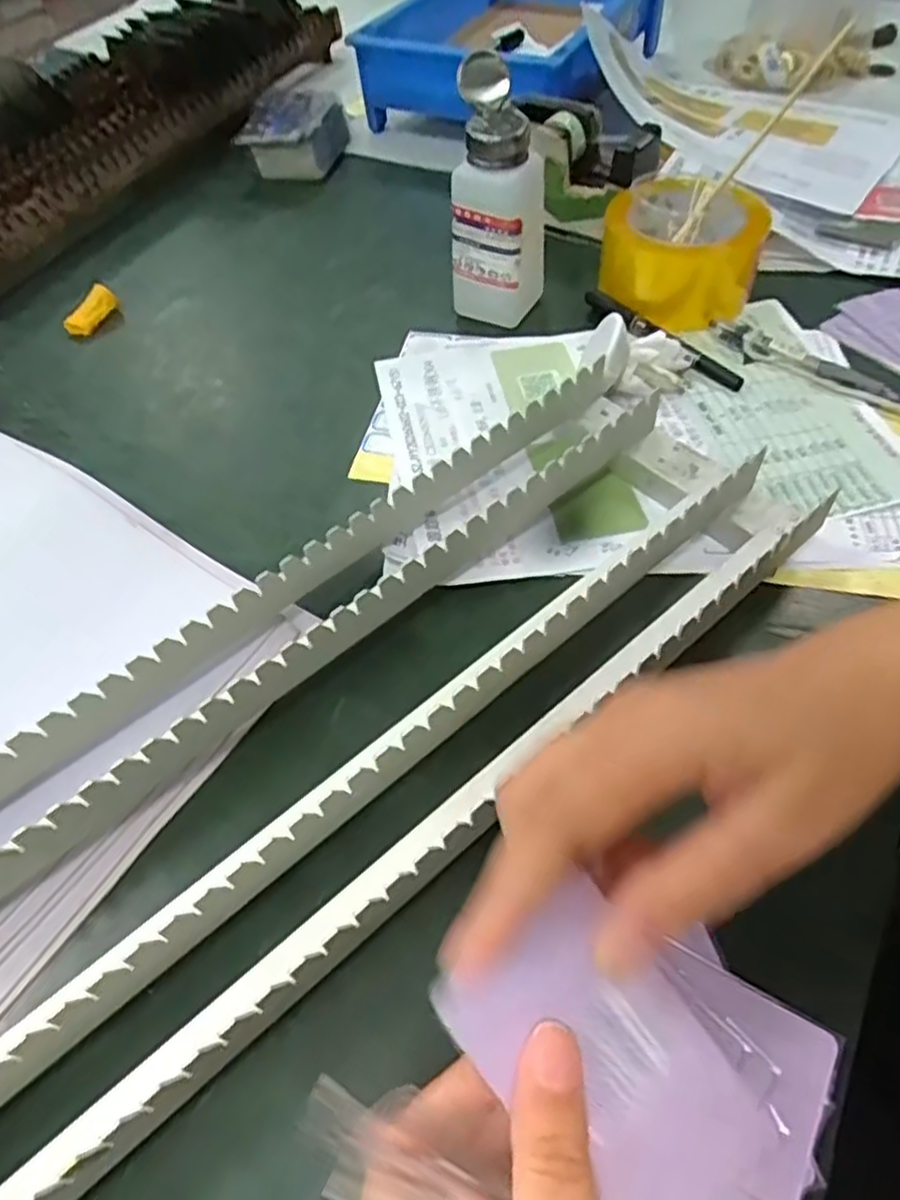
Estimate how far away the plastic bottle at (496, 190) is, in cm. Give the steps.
Opposite edges: (495, 50), (495, 327)
Actual size ≈ 18.7 cm
Apparent size = 327 - 50 = 277 px
Focal length ≈ 740 px
Depth = focal length · actual size / apparent size = 740 · 18.7 / 277 = 50.0 cm
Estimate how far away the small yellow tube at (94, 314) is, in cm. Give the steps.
Opposite edges: (111, 290), (73, 337)
Actual size ≈ 4.6 cm
Apparent size = √((111 - 73)² + (337 - 290)²) = 60 px
Depth = focal length · actual size / apparent size = 740 · 4.6 / 60 = 56.7 cm
